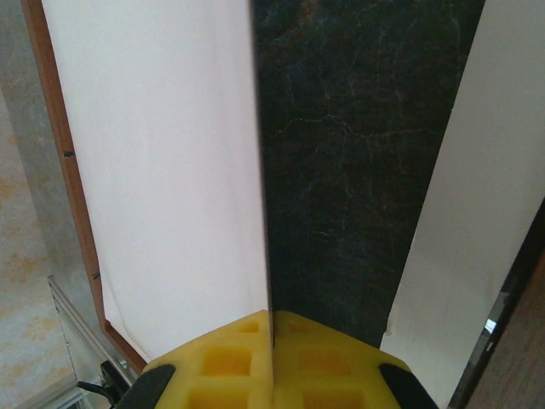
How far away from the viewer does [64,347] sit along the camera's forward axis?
66.0 cm

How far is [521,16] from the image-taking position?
0.07 meters

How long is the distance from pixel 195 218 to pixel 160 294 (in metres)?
0.10

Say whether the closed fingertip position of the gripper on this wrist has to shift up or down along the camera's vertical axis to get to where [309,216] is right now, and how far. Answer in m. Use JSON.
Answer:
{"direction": "up", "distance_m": 0.029}

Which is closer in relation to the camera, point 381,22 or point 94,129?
point 381,22

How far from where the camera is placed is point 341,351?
70 mm

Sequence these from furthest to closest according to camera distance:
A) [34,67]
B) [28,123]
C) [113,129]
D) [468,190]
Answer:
[28,123]
[34,67]
[113,129]
[468,190]

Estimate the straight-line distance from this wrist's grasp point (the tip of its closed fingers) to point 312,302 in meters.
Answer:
0.06

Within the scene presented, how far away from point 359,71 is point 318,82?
16 millimetres

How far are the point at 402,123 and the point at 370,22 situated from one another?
31 millimetres

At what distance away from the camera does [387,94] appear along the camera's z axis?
101 millimetres

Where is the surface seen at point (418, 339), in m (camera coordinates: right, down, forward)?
(0.051, 0.050, 0.119)

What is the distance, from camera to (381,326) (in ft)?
0.42

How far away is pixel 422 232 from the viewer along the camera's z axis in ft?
0.35

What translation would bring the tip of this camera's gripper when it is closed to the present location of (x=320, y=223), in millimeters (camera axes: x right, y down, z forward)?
(18, -26, 40)

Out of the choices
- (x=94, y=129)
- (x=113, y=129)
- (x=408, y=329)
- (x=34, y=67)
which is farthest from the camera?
(x=34, y=67)

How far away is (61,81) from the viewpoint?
0.27m

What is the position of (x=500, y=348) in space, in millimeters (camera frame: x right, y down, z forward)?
(67, 43, 98)

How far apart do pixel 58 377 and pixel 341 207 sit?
0.81 metres

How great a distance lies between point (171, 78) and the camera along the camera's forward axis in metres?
0.17

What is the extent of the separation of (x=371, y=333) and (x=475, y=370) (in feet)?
0.12

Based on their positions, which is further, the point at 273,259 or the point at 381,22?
the point at 273,259

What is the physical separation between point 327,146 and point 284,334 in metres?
0.07

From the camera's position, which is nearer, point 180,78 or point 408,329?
point 408,329

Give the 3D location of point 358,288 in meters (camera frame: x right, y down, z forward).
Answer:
(0.033, 0.034, 0.131)

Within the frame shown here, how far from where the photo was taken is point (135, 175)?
23.0cm

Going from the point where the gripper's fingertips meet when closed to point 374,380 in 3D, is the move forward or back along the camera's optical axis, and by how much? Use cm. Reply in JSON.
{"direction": "back", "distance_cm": 3.5}
